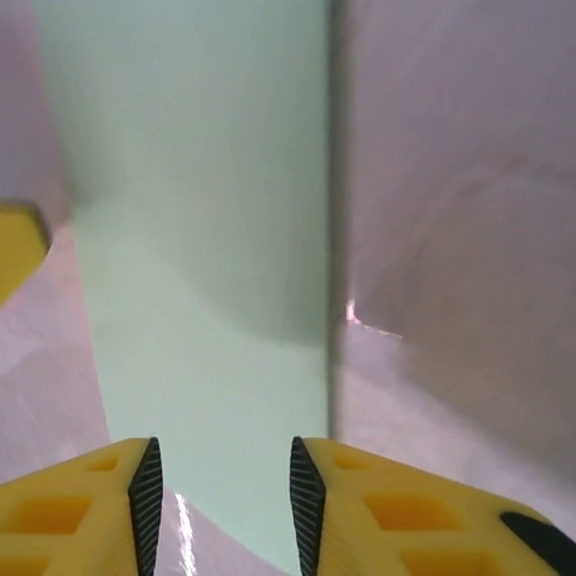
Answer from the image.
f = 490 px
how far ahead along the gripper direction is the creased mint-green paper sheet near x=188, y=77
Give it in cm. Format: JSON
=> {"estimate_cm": 5.3}
